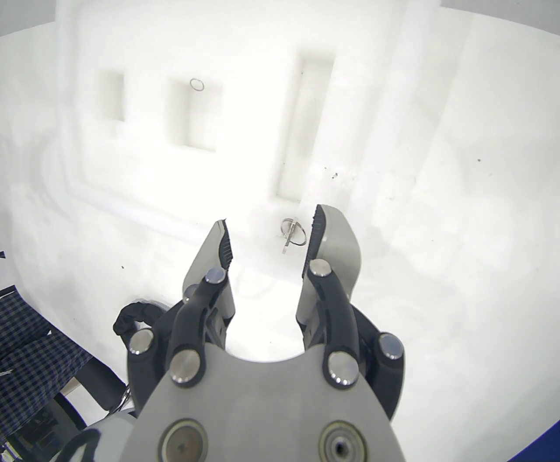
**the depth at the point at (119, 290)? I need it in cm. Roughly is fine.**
32

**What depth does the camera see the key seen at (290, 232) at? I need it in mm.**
147

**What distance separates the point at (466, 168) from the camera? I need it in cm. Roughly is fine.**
13

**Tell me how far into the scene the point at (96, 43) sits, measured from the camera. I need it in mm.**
164

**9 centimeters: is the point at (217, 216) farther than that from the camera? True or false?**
true

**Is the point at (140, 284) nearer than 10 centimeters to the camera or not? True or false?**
false

